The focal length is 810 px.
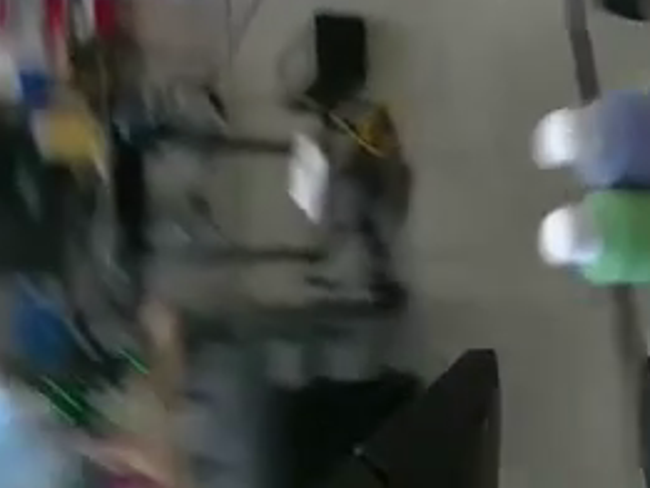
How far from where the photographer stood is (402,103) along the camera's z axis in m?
2.980

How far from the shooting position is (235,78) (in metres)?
4.422

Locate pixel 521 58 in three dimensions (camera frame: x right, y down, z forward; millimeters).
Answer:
(554, -524, 2218)

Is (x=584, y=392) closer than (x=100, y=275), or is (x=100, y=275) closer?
(x=584, y=392)

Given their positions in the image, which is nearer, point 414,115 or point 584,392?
point 584,392

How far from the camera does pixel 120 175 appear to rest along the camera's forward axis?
3.400 metres

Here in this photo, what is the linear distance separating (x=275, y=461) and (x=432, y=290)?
2.457 ft

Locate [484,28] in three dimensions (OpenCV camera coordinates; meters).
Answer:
(0.487, -0.658, 2.419)

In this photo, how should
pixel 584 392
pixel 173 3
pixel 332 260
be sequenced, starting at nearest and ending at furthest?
pixel 584 392, pixel 332 260, pixel 173 3

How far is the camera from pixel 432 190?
9.039ft

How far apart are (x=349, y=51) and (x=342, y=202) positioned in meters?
0.618

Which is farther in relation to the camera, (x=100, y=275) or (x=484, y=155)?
(x=100, y=275)

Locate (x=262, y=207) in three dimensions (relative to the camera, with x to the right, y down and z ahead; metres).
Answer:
(-0.255, -0.160, 3.724)

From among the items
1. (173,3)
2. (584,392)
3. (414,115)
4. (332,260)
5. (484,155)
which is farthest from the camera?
(173,3)

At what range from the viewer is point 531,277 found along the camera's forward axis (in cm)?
217.2

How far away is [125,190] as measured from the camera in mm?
3417

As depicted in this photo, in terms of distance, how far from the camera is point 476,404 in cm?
8.7

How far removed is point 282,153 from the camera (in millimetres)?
3796

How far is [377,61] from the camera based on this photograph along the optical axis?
10.512ft

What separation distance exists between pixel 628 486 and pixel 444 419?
1.901 metres

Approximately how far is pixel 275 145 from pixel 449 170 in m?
1.329

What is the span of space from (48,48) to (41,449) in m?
2.057

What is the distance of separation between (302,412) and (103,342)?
829mm
